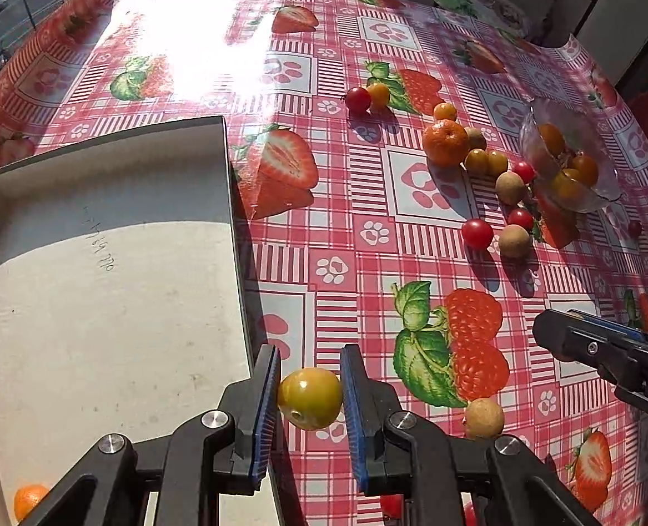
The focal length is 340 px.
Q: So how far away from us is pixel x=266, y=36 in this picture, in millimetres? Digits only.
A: 311
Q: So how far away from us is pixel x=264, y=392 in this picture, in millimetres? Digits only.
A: 92
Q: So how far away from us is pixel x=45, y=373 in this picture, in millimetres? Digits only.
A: 153
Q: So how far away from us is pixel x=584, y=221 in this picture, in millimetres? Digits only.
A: 270
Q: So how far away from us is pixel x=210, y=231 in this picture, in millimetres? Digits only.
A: 207
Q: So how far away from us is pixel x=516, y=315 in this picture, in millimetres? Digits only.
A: 216
